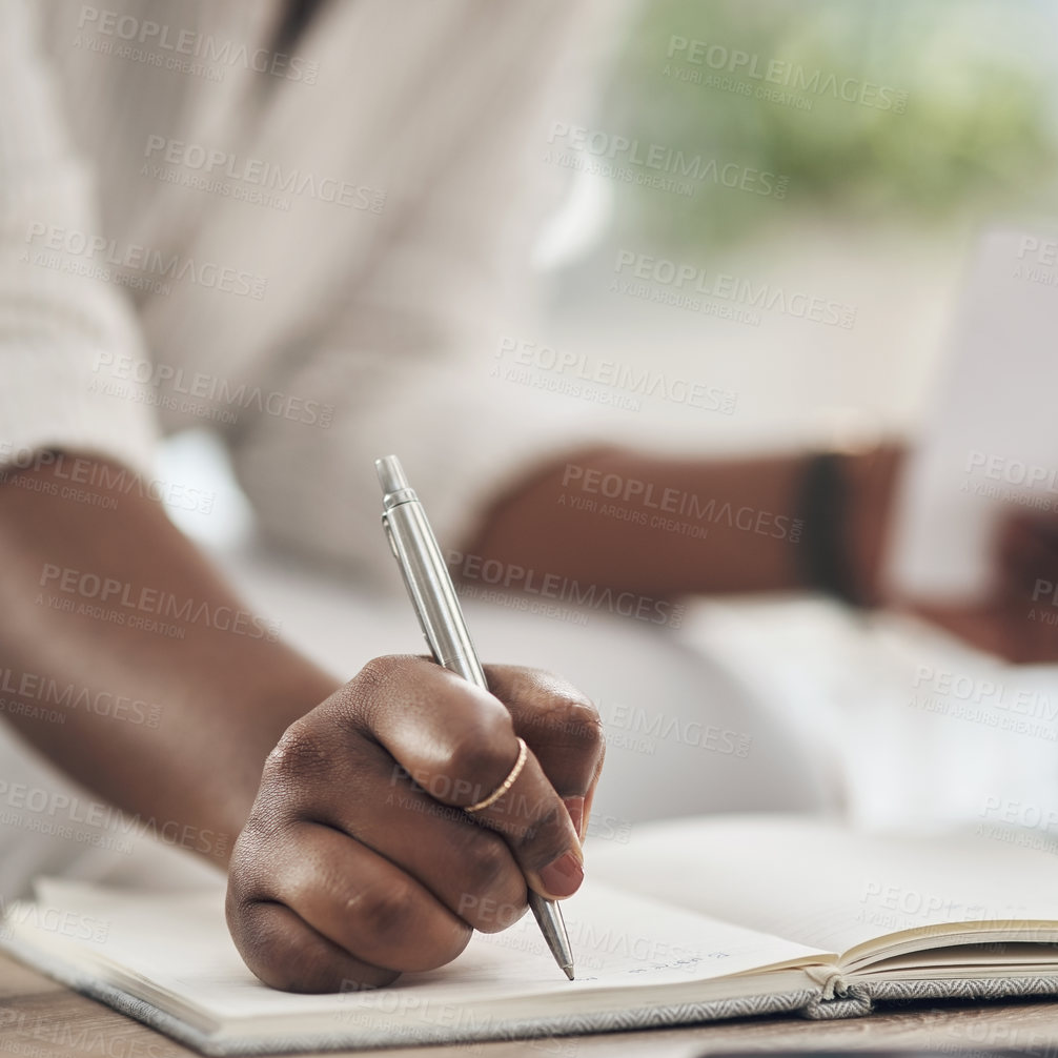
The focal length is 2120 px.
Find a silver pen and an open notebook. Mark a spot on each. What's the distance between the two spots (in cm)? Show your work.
Silver pen: at (446, 634), depth ≈ 48.8 cm
Open notebook: at (704, 938), depth ≈ 51.0 cm
Offset across the image ≈ 9.6 cm
Depth offset = 51.0 - 48.8 = 2.2 cm
Distance = √(offset across the image² + depth offset²) = √(9.6² + 2.2²) = 9.8 cm
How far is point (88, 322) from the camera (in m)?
0.66
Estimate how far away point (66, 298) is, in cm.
65.7
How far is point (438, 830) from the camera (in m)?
0.46
